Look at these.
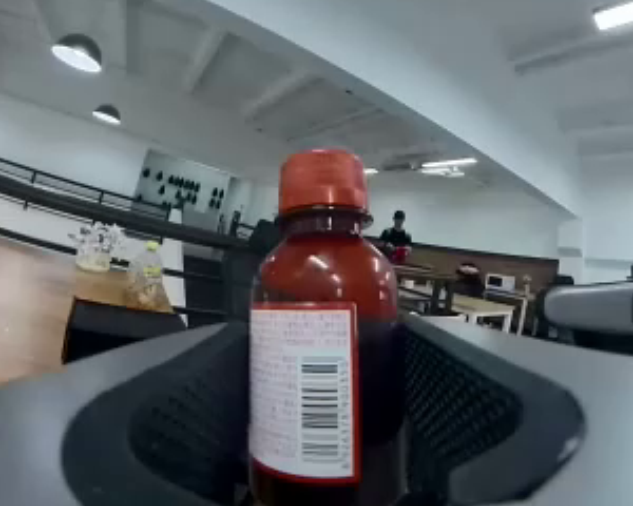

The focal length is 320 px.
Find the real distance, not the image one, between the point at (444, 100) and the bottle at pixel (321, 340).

2.67 metres

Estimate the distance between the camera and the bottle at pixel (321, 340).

0.09 metres

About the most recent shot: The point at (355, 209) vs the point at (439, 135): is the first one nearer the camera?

yes

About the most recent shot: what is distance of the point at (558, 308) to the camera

0.18 metres

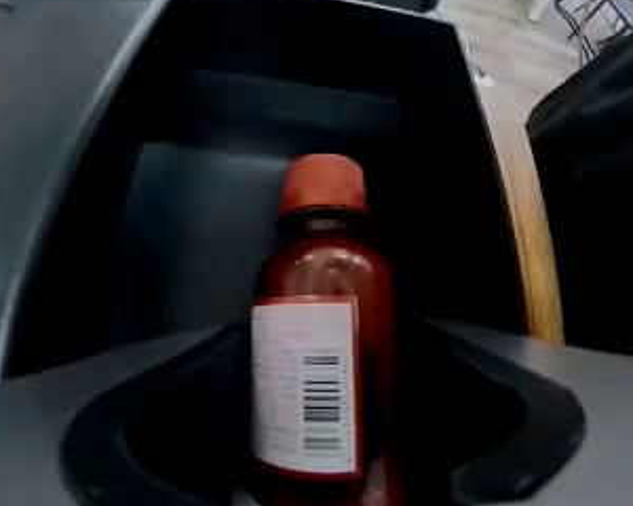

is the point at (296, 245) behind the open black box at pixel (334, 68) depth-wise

no

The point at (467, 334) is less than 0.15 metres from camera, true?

yes

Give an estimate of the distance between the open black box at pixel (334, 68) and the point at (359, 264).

0.10 metres

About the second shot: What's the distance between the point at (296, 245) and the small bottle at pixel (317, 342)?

0.03 metres

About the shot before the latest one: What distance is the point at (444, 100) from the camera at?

2.23 metres

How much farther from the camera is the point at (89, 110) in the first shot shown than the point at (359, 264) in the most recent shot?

4.99 metres

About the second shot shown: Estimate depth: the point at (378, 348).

0.09 metres

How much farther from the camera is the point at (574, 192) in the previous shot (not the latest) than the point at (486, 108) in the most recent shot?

3.84 metres

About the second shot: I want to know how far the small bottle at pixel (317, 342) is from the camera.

0.09 metres

